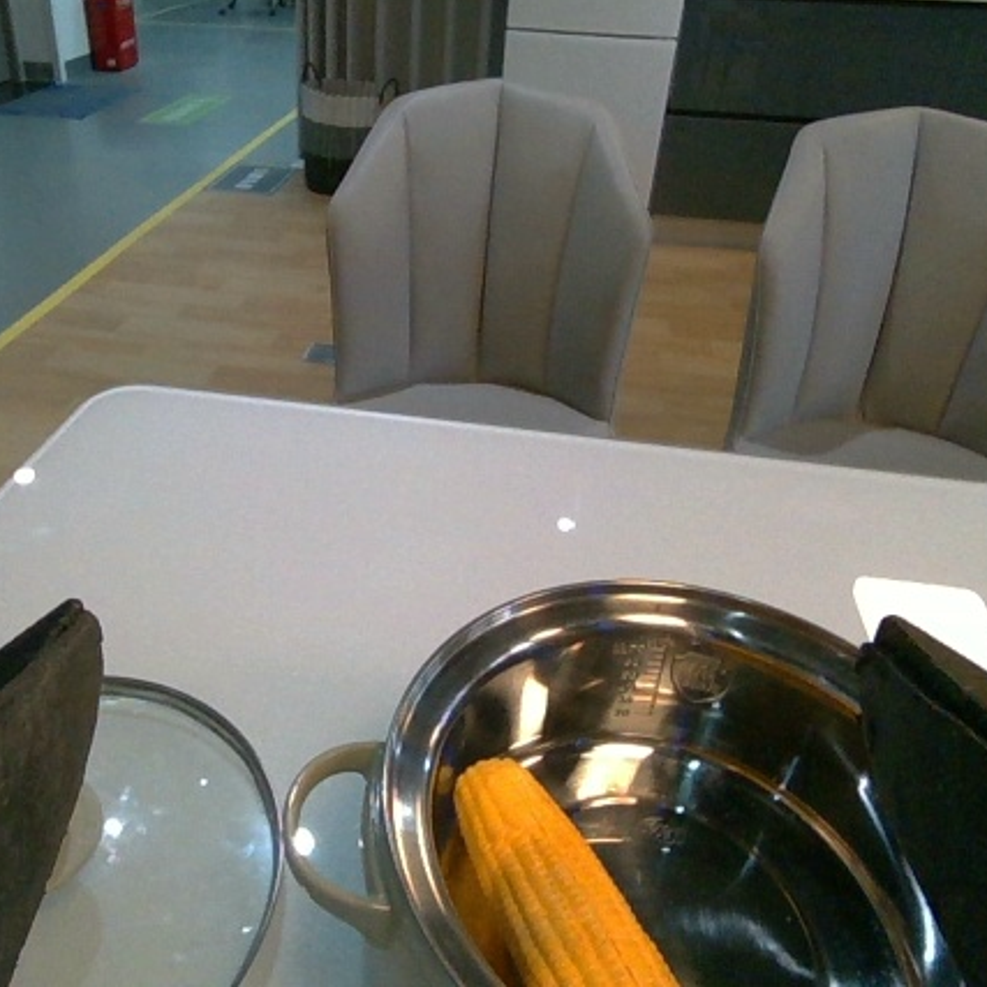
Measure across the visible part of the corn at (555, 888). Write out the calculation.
Actual size ~ 4.0 cm
Endpoints: (502, 923), (597, 861)
Size in the image = sqrt((597 - 502)**2 + (923 - 861)**2) = 113 px
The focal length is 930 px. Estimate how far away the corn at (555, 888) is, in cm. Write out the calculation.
Depth = focal length * actual size / size in the image = 930 * 4.0 / 113 = 32.9 cm
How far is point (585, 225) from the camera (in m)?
1.36
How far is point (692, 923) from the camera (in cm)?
39.4
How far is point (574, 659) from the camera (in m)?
0.42
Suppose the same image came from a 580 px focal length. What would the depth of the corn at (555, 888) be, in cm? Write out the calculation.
Depth = focal length * actual size / size in the image = 580 * 4.0 / 113 = 20.5 cm
